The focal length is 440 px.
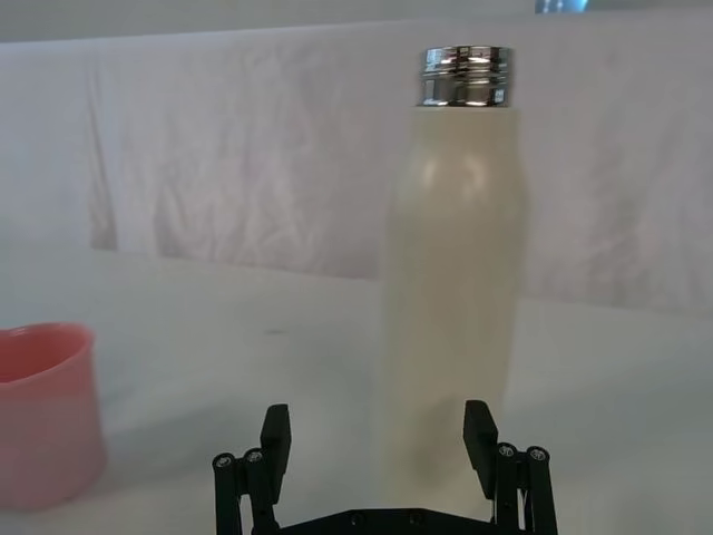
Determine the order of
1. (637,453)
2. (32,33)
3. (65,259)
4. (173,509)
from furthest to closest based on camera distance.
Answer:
(32,33), (65,259), (637,453), (173,509)

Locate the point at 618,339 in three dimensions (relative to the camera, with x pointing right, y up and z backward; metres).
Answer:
(0.247, -0.062, -0.416)

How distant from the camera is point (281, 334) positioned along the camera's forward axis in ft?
1.398

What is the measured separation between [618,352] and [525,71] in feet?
1.045

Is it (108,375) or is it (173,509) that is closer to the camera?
(173,509)

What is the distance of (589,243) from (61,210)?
0.828 m

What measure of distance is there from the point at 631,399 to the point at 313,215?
0.438 meters

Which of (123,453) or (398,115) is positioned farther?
(398,115)

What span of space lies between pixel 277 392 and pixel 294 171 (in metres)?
0.361

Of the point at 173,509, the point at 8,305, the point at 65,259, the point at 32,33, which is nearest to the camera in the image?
the point at 173,509

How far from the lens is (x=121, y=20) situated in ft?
2.708

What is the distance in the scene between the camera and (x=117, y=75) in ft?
2.102

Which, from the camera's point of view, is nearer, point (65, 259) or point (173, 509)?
point (173, 509)

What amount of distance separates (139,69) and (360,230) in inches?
15.61

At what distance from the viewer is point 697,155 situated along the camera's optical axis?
1.546 ft

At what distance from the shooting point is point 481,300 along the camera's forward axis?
6.91 inches

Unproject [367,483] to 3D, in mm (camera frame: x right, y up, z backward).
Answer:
(4, -120, -251)

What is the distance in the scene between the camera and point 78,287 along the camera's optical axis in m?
0.553

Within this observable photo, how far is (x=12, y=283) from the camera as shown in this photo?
22.26 inches

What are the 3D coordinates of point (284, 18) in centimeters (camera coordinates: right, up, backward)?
(-13.3, 44.9, -76.3)

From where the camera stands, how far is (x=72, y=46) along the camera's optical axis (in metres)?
0.649

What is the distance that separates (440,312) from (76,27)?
1.026 m

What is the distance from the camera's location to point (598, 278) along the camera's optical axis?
0.538 metres
